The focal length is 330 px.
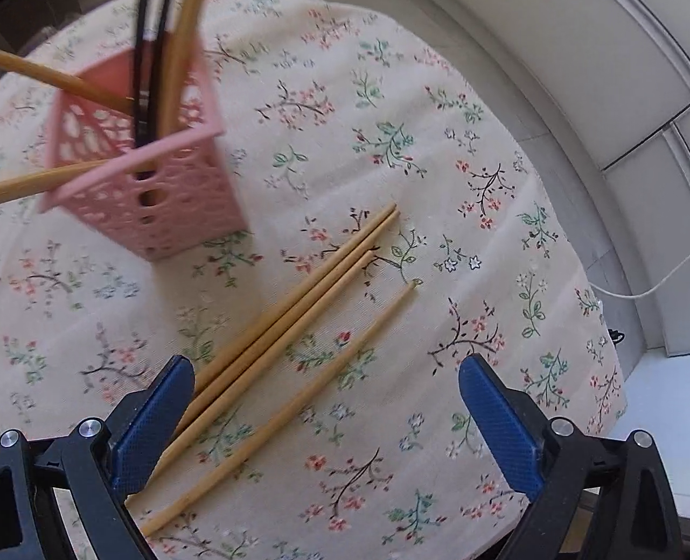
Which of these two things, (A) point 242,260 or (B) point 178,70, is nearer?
(B) point 178,70

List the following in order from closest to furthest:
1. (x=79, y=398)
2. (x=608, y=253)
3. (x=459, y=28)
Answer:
(x=79, y=398)
(x=608, y=253)
(x=459, y=28)

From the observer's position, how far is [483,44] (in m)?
0.631

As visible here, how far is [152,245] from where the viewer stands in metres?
0.160

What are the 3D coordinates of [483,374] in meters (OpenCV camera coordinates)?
(0.045, 0.030, 0.097)

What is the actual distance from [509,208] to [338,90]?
15.6 cm

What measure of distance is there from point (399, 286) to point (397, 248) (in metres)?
0.024

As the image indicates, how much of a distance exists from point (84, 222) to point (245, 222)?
0.311 feet

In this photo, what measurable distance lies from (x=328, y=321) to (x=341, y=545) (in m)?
0.144

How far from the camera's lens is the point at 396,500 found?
166 mm

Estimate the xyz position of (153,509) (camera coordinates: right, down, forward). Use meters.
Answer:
(-0.116, 0.145, 0.143)

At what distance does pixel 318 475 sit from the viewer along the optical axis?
0.165m

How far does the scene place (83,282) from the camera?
0.166m

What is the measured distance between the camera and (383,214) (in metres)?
0.198

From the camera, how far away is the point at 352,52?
23.5cm

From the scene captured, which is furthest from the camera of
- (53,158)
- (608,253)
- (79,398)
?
(608,253)

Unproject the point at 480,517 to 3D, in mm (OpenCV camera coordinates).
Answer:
(94, 161, 168)

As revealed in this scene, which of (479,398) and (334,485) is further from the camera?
(334,485)

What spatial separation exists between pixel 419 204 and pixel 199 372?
168mm

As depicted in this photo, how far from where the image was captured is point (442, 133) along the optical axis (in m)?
0.226

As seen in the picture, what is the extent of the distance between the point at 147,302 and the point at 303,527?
0.538ft

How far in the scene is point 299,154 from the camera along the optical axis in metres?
0.205

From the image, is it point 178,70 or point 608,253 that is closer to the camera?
point 178,70
